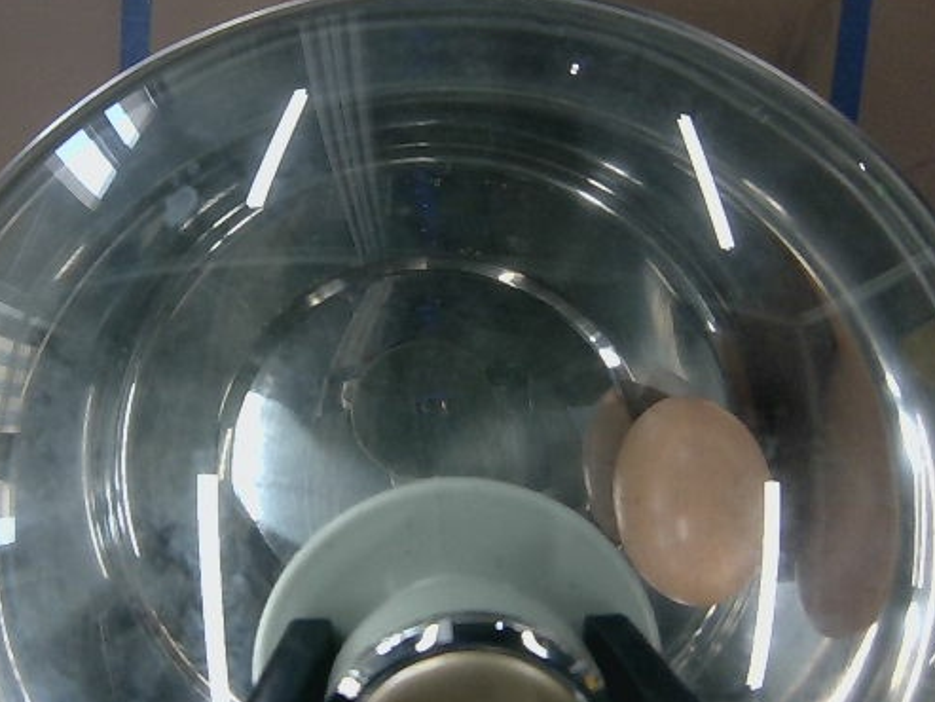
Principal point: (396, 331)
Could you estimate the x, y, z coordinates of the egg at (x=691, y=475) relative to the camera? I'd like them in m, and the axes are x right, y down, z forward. (0.079, 0.039, 0.236)
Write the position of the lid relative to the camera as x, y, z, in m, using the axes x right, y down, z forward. (-0.006, -0.025, 0.241)
